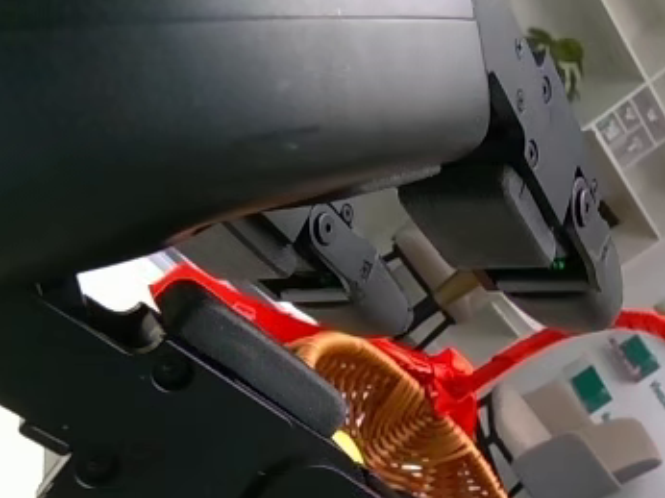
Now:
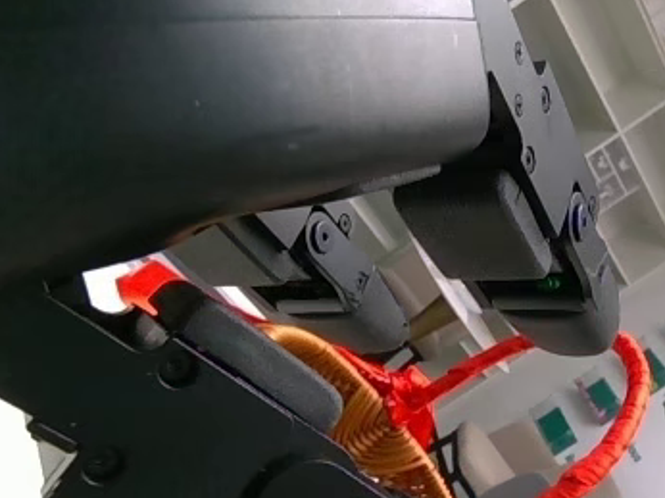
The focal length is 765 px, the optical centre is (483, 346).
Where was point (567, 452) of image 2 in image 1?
[603, 411]
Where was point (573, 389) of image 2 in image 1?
[607, 346]
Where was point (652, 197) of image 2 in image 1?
out of view
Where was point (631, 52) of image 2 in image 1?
out of view
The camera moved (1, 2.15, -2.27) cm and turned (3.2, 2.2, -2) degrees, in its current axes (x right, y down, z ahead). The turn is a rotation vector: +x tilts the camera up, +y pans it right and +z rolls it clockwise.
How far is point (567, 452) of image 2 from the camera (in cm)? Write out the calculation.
Same point in image 1: (603, 411)
Lens distortion: small
Without the rotation = (603, 411) rotated by (-3.2, -2.2, 2) degrees = (571, 457)
Shift in y = 457 - 452 = 5 px, too small to triangulate
Depth by eye ≈ 365.7 cm
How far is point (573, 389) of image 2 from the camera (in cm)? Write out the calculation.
Same point in image 1: (607, 346)
Lens distortion: small
Without the rotation = (607, 346) rotated by (-3.2, -2.2, 2) degrees = (576, 392)
Shift in x = 576 - 573 = 3 px, too small to triangulate
Depth by eye ≈ 390.0 cm
